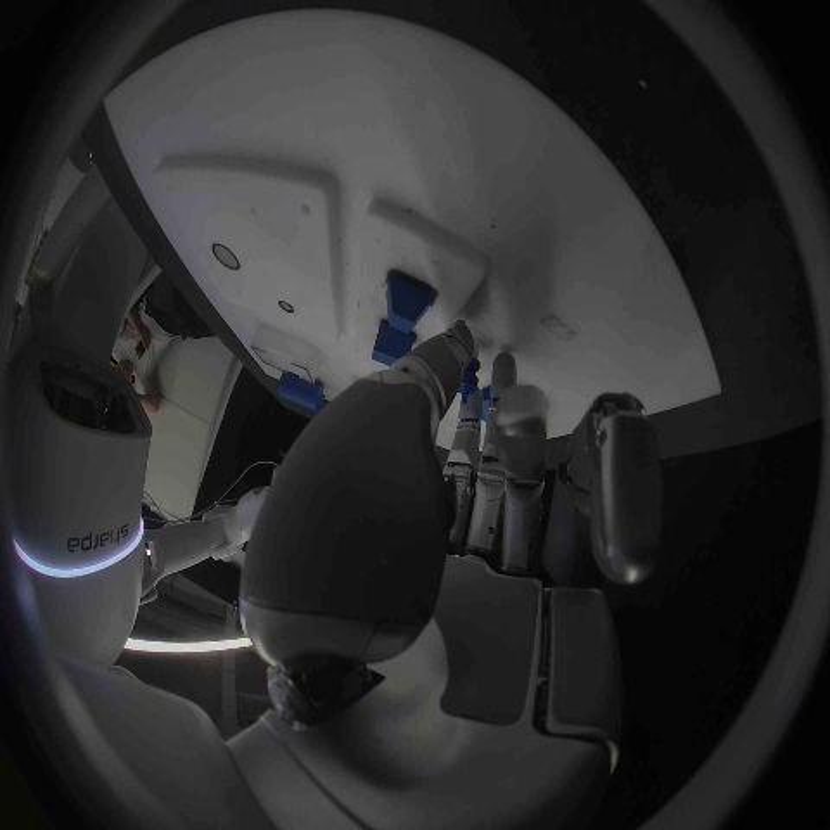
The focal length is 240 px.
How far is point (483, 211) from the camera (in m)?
0.072
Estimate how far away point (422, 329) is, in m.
0.133
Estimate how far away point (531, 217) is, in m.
0.067
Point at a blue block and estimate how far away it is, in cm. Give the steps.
Pixel: (407, 301)
Endpoints: (387, 294), (424, 313)
Apparent size = √((424 − 387)² + (313 − 294)²) = 42 px
True size ≈ 1.8 cm
Depth = focal length × true size ÷ apparent size = 240 × 1.8 ÷ 42 = 10.3 cm
